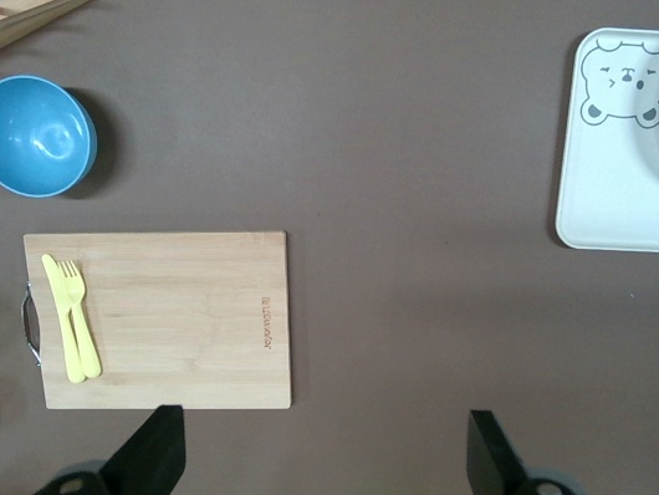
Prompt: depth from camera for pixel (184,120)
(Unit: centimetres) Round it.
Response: 60 cm

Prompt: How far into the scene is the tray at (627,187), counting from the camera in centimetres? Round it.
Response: 59 cm

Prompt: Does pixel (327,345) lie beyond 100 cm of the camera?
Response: No

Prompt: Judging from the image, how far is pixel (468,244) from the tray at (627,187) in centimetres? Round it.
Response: 21 cm

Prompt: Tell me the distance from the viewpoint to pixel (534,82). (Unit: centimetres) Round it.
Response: 58 cm

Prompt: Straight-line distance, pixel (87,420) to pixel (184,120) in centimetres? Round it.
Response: 43 cm

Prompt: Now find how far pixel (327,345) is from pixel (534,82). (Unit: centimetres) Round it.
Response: 42 cm

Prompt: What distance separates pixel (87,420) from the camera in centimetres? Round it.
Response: 67 cm

